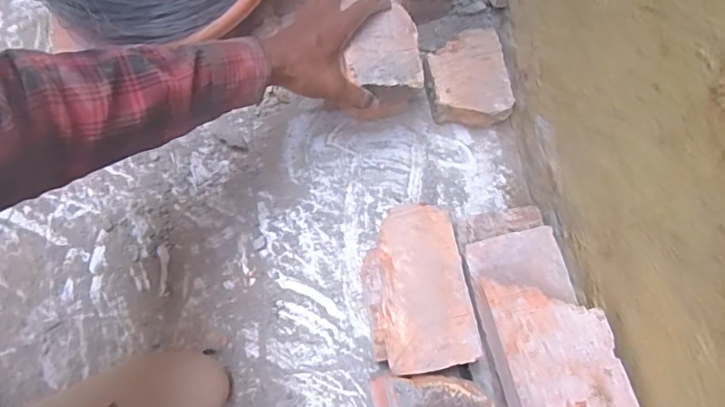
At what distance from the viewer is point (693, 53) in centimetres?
30.7

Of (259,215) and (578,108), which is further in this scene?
(259,215)

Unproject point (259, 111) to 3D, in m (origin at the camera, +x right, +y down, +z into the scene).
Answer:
(-0.126, -0.113, 0.623)

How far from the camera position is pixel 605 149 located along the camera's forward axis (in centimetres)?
42.3

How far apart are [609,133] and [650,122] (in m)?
0.06

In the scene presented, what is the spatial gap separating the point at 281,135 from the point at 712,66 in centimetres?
44.4

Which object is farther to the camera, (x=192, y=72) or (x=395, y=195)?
(x=395, y=195)

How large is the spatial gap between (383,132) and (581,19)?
25.8cm

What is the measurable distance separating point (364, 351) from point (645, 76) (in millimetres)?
370

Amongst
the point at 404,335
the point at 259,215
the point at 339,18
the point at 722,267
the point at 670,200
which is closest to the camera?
the point at 722,267

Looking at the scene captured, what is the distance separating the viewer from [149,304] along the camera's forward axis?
1.824ft

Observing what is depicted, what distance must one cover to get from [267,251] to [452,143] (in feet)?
0.85

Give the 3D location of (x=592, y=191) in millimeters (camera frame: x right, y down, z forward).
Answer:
(206, -11, 454)

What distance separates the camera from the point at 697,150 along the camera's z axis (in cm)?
31.4

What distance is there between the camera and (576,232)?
492 millimetres

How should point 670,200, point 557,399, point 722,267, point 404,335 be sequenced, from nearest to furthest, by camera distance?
point 722,267 < point 670,200 < point 557,399 < point 404,335

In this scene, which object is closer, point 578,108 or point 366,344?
point 578,108

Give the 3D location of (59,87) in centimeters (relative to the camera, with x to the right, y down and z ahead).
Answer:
(-20.7, -7.9, 34.6)

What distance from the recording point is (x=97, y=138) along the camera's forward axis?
1.212 ft

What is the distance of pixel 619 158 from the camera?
401mm

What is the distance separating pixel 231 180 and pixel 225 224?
54 mm

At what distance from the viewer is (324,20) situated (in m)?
0.51

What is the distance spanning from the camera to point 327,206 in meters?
0.59
